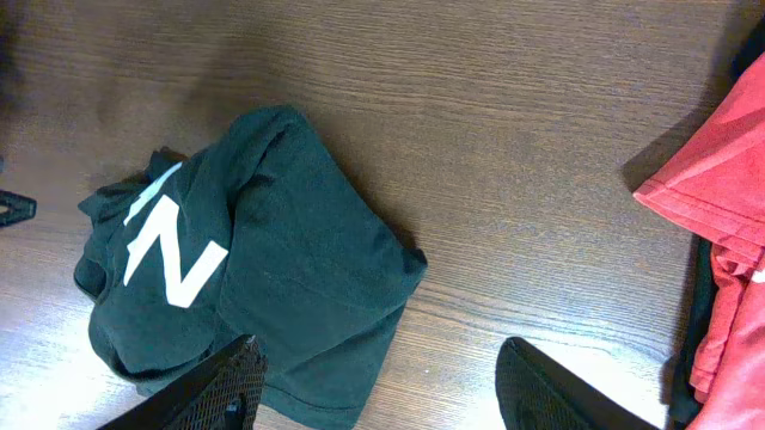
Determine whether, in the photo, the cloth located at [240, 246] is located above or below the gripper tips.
above
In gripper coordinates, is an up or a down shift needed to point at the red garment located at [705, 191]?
down
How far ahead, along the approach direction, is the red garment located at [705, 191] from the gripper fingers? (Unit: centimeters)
19.2cm
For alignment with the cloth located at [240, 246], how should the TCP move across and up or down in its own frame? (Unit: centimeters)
left: 9.4cm, down: 5.8cm
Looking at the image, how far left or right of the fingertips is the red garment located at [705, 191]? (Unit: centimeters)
right: 23.7cm
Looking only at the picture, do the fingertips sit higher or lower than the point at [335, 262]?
lower
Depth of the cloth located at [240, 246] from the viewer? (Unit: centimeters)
26.2cm
